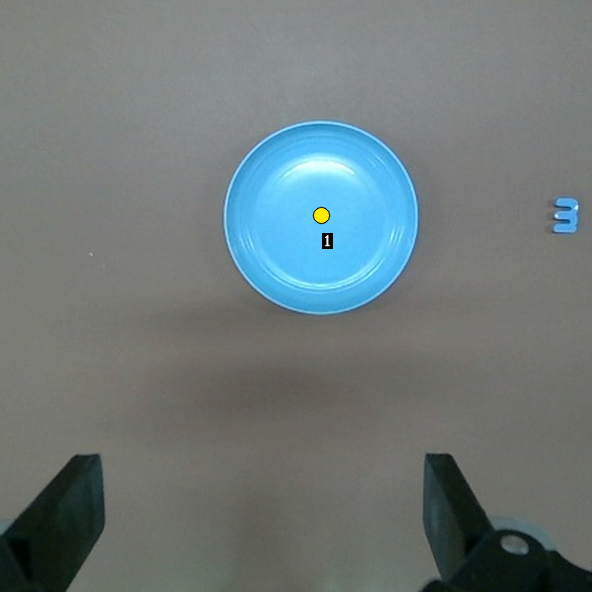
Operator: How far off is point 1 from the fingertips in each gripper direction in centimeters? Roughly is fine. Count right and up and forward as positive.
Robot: [+3, +7, +42]
